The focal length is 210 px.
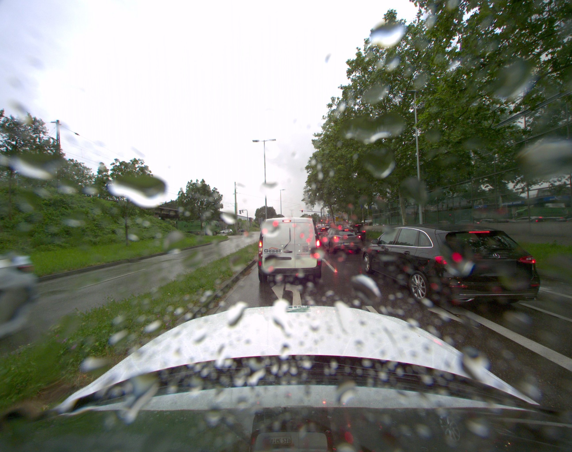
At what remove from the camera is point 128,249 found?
1690 cm

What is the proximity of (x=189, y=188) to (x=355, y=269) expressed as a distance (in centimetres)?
2802

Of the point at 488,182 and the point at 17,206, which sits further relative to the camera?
the point at 488,182

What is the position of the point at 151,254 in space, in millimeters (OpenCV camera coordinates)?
(-9492, 2030, 14690)

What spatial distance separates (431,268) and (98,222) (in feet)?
93.3

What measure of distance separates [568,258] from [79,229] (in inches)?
1211

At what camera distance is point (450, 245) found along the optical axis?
3.99 m

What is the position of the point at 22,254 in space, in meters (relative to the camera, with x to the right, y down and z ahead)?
(-4.58, 0.50, 3.67)

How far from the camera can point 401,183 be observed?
53.7 ft

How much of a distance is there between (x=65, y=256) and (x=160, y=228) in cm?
3023

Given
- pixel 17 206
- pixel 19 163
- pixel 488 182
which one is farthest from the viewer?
pixel 488 182

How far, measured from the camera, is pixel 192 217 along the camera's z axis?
3210 cm

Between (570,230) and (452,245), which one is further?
(570,230)

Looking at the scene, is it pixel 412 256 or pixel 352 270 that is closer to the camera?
pixel 412 256

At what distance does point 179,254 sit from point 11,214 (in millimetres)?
11588

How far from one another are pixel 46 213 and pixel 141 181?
8216mm

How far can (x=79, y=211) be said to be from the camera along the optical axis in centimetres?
2223

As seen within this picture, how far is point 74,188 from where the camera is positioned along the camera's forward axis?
194 feet

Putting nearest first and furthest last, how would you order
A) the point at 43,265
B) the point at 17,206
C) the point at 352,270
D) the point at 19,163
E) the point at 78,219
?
1. the point at 43,265
2. the point at 352,270
3. the point at 19,163
4. the point at 17,206
5. the point at 78,219

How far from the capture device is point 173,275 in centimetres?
743

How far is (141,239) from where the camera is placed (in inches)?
907

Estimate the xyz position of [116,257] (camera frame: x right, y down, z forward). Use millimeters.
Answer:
(-10089, 1880, 12451)

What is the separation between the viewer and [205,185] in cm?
3177
